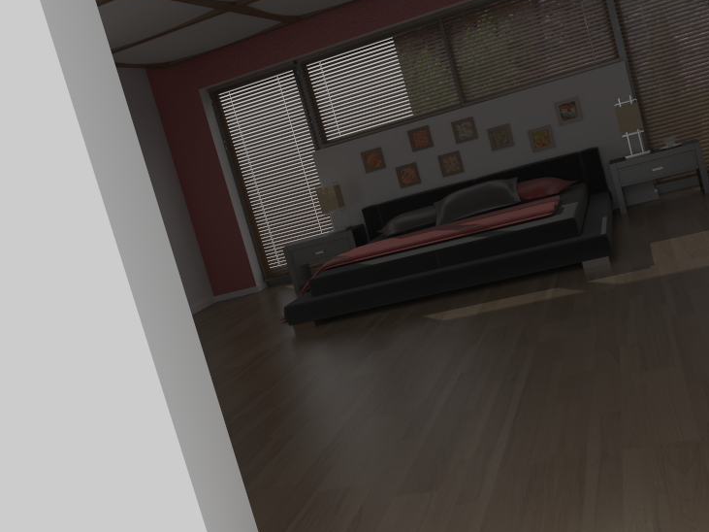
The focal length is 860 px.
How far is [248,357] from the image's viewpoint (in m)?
5.45

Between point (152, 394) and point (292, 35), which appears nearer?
point (152, 394)

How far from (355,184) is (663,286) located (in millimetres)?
4215

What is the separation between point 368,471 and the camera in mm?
2906

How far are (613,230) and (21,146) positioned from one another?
5342 millimetres

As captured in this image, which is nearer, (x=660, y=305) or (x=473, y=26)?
(x=660, y=305)

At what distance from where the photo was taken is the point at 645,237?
5773 mm

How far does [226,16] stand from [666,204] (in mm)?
3817

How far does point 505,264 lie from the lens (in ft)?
17.7

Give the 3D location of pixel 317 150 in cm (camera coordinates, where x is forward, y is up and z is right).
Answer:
(817, 109, -35)

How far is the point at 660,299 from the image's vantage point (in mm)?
4073

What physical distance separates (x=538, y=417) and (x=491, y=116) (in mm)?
5071

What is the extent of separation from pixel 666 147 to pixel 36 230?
20.5 feet

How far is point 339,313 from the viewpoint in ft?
19.0

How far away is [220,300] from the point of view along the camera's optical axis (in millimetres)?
8863

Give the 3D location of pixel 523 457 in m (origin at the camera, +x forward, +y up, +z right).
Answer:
(2.66, -0.59, 0.52)

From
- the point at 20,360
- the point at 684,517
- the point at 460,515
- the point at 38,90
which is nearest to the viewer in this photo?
the point at 38,90

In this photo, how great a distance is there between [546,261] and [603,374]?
214cm

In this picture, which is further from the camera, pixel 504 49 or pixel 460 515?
pixel 504 49

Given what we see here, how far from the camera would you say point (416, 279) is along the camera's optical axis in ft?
18.3

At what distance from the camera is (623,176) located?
702cm

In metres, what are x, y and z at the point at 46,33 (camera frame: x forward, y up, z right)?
(1.67, 0.45, -0.60)

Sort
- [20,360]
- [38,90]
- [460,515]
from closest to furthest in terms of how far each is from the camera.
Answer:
[38,90] < [20,360] < [460,515]
